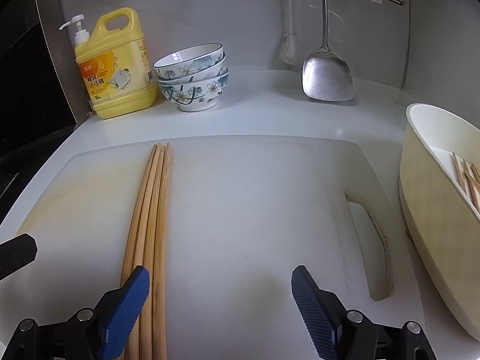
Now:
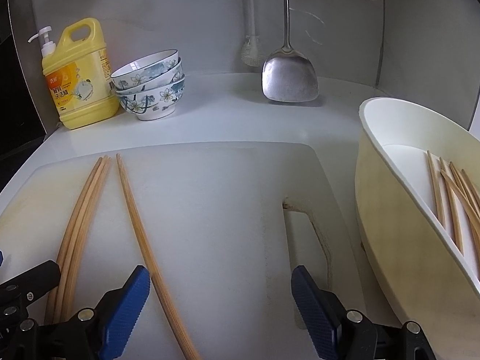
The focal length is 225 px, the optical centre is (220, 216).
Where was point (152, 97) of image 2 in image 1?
[199, 89]
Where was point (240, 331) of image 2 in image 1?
hidden
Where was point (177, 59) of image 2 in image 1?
[222, 53]
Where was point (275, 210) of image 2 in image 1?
[339, 200]
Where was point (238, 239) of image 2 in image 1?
[313, 224]
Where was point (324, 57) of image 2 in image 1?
[356, 58]
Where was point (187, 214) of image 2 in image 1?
[262, 201]
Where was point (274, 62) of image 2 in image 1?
[314, 61]
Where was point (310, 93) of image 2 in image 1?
[346, 93]
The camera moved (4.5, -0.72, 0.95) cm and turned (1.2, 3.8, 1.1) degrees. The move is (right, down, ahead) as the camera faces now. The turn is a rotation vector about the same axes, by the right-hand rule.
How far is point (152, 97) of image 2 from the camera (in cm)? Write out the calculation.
Same point in image 1: (199, 89)
Lens distortion: too large to triangulate
Depth by eye ≈ 28.3 cm
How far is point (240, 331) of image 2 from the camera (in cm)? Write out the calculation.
Same point in image 1: hidden, so can't triangulate
Depth by eye ≈ 10.6 cm
